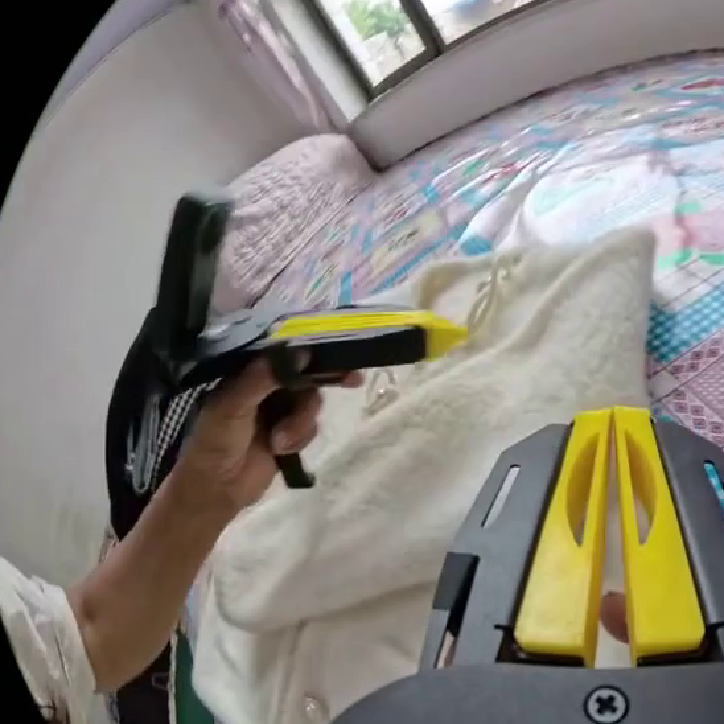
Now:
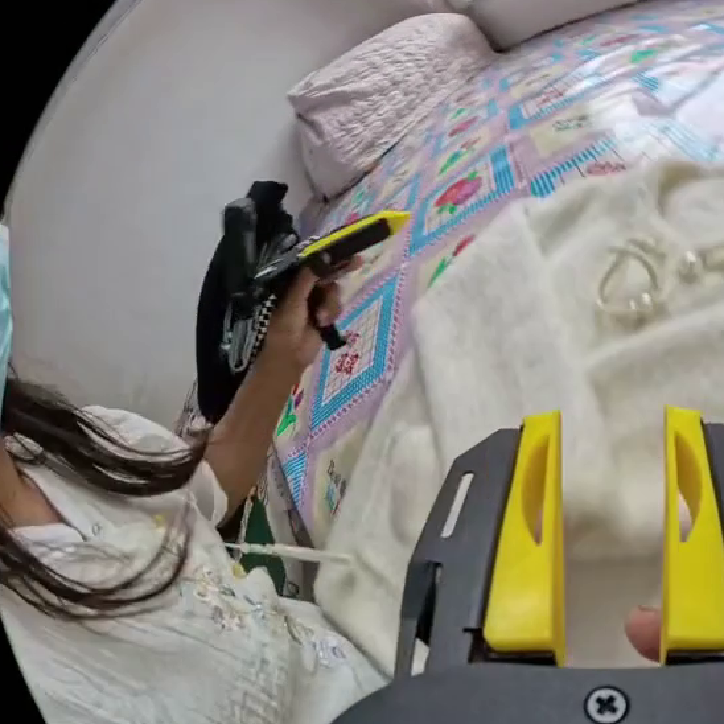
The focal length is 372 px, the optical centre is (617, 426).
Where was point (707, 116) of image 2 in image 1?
[494, 216]
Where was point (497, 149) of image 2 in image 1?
[346, 273]
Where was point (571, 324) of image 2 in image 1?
[341, 423]
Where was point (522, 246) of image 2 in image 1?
hidden
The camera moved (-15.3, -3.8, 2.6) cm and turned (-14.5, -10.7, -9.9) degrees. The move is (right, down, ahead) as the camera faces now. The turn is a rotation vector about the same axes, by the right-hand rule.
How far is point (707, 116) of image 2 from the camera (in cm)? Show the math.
In image 1: (494, 216)
Lens distortion: too large to triangulate
Estimated depth ≈ 38.8 cm
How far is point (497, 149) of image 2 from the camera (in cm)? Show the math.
In image 1: (346, 273)
Lens distortion: too large to triangulate
Estimated depth ≈ 59.4 cm
